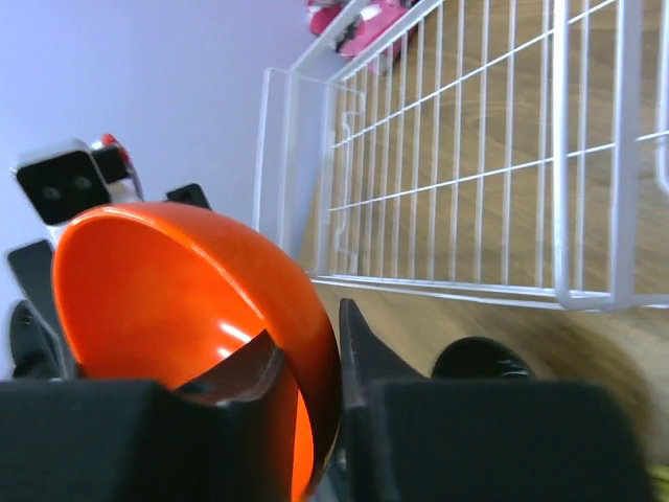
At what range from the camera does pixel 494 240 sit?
354 mm

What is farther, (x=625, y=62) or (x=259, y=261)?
(x=625, y=62)

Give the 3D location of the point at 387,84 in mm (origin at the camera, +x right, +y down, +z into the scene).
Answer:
(63, -213, 514)

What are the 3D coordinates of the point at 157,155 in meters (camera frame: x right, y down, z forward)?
(-0.277, -0.151, 0.629)

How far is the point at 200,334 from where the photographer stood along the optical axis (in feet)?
0.548

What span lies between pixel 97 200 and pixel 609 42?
0.355 m

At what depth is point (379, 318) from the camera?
1.665 feet

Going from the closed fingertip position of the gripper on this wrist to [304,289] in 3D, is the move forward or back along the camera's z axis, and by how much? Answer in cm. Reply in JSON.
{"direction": "back", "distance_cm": 3.4}

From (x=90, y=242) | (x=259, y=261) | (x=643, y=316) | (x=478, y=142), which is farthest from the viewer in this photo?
(x=478, y=142)

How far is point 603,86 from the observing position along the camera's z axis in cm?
27.7

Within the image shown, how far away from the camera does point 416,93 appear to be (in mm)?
462

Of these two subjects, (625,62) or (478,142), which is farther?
(478,142)

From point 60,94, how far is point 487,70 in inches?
21.32

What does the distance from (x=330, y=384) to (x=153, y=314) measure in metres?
0.088

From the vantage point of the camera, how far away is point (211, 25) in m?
0.575

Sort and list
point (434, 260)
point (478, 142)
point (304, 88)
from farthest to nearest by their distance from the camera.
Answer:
point (304, 88) → point (434, 260) → point (478, 142)

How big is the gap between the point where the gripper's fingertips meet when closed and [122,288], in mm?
74

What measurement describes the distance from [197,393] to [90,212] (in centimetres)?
7.5

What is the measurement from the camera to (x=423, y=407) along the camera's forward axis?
0.106ft

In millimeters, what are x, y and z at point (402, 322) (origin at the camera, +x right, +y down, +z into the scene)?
(74, 79, 465)

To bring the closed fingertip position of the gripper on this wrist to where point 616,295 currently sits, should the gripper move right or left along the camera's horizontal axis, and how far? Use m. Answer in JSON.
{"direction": "right", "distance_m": 0.117}

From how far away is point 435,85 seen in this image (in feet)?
1.425

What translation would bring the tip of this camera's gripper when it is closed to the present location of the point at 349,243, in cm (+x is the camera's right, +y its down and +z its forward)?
(2.3, -3.4, 43.2)

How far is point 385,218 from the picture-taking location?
50.5cm

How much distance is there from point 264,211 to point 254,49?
265 millimetres

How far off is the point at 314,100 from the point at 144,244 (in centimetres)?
59.4

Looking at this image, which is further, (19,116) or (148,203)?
(19,116)
